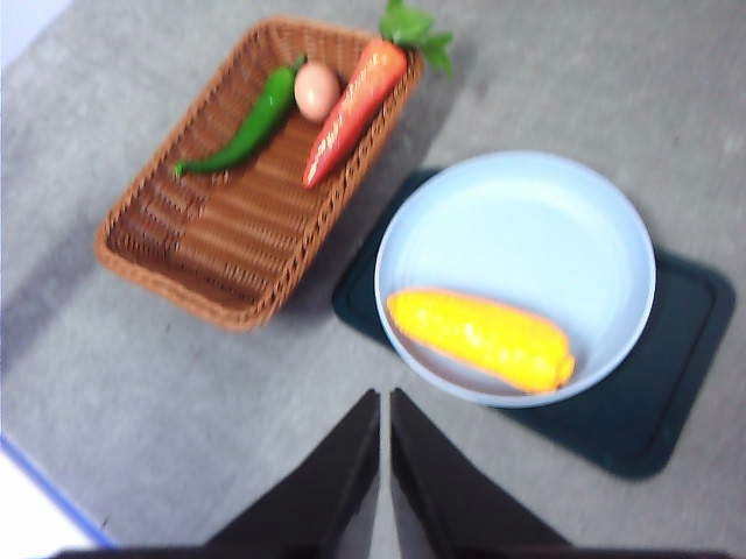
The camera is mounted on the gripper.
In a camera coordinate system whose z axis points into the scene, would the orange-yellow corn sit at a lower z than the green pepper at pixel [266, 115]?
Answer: yes
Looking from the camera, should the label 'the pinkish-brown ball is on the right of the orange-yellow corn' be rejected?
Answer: yes
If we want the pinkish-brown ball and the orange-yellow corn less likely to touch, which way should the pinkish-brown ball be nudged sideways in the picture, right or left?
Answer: left
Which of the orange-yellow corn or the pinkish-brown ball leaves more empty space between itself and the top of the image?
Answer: the orange-yellow corn
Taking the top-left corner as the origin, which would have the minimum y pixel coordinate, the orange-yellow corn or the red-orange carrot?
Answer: the red-orange carrot
